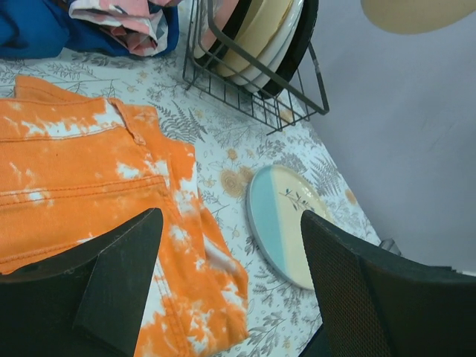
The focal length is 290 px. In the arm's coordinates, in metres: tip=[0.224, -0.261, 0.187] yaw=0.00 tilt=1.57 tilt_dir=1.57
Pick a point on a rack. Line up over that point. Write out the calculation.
Rack: pixel (239, 94)
Going straight down, the gripper lands at: (122, 287)
Error right in the image ≈ 0.120 m
Error up in the image ≈ 0.369 m
Image right, in the arm's axes = (cos(yaw), sin(yaw)) = (cos(0.00), sin(0.00)) = (1.000, 0.000)
Image up, in the arm's axes = (-sin(yaw), cos(yaw)) = (0.000, 1.000)
Move = error right × image right + error up × image up = 0.120 × (1.000, 0.000) + 0.369 × (0.000, 1.000) = (0.120, 0.369) m
Goal = tip + move = (0.224, -0.261) + (0.120, 0.369) = (0.344, 0.108) m
Length of the move = √(0.120² + 0.369²) = 0.388 m
Lined up to begin with (within 0.02 m)? 0.388 ≥ 0.02, so no
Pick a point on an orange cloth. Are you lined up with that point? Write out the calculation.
Orange cloth: pixel (86, 163)
Going straight down, the gripper lands at: (122, 287)
Error right in the image ≈ -0.060 m
Error up in the image ≈ 0.093 m
Image right, in the arm's axes = (cos(yaw), sin(yaw)) = (cos(0.00), sin(0.00)) = (1.000, 0.000)
Image up, in the arm's axes = (-sin(yaw), cos(yaw)) = (0.000, 1.000)
Move = error right × image right + error up × image up = -0.060 × (1.000, 0.000) + 0.093 × (0.000, 1.000) = (-0.060, 0.093) m
Goal = tip + move = (0.224, -0.261) + (-0.060, 0.093) = (0.164, -0.168) m
Length of the move = √((-0.060)² + 0.093²) = 0.111 m
Lined up (within 0.02 m)? 0.111 ≥ 0.02, so no
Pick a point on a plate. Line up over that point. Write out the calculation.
Plate: pixel (280, 193)
Going straight down, the gripper lands at: (122, 287)
Error right in the image ≈ 0.222 m
Error up in the image ≈ 0.209 m
Image right, in the arm's axes = (cos(yaw), sin(yaw)) = (cos(0.00), sin(0.00)) = (1.000, 0.000)
Image up, in the arm's axes = (-sin(yaw), cos(yaw)) = (0.000, 1.000)
Move = error right × image right + error up × image up = 0.222 × (1.000, 0.000) + 0.209 × (0.000, 1.000) = (0.222, 0.209) m
Goal = tip + move = (0.224, -0.261) + (0.222, 0.209) = (0.446, -0.052) m
Length of the move = √(0.222² + 0.209²) = 0.305 m
Lined up to begin with (within 0.02 m)? 0.305 ≥ 0.02, so no
